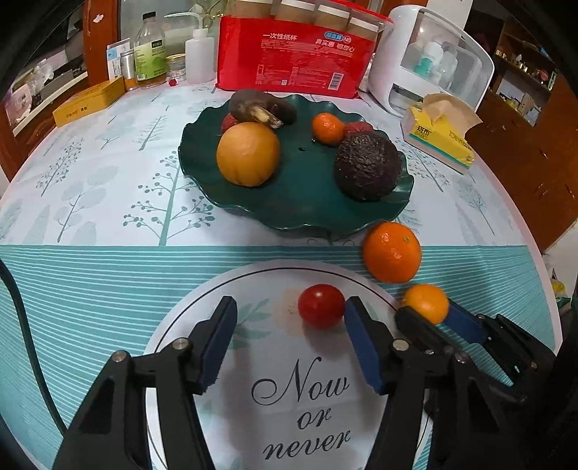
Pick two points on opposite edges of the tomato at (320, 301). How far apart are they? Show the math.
Real size ≈ 2.7 cm
Edges: (318, 329), (323, 283)
Apparent size = √((323 - 318)² + (329 - 283)²) = 46 px
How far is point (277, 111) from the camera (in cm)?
20.7
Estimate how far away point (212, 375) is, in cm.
7.2
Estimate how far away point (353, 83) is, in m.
0.343
